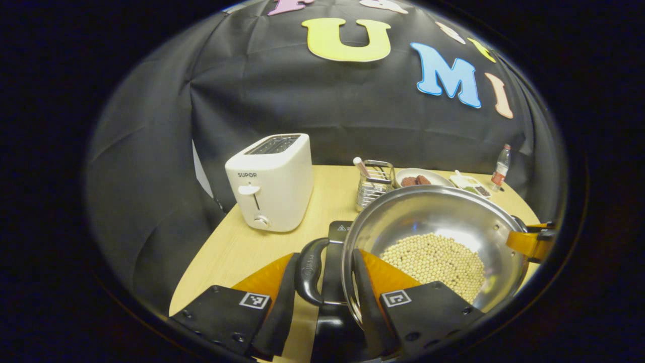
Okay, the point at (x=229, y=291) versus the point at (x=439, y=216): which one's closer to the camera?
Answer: point at (x=229, y=291)
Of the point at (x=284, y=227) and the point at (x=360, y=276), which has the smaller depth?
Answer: point at (x=360, y=276)
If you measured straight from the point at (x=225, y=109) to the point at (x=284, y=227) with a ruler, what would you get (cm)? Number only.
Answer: 57.6
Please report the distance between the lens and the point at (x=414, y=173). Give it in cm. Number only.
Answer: 52.5
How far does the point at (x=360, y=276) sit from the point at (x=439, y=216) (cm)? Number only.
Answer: 21.2
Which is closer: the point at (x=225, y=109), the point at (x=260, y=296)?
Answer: point at (x=260, y=296)
